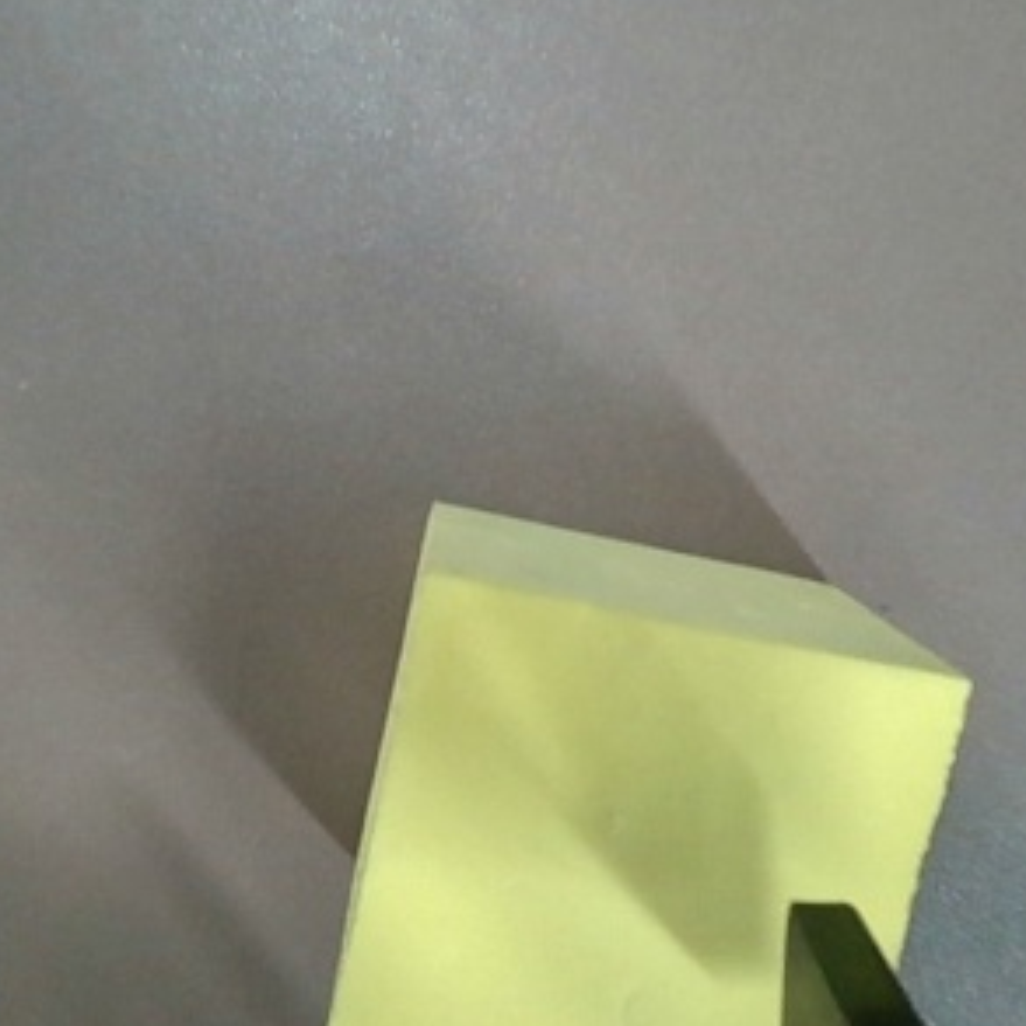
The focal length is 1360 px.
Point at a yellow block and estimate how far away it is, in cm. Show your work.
Location: (653, 747)
Opposite edges: (377, 783), (912, 894)
Apparent span = √((912 − 377)² + (894 − 783)²) = 546 px
Real span ≈ 6.3 cm
Depth = focal length × real span ÷ apparent span = 1360 × 6.3 ÷ 546 = 15.7 cm
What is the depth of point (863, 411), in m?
0.209
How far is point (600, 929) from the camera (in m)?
0.155
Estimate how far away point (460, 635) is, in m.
0.152
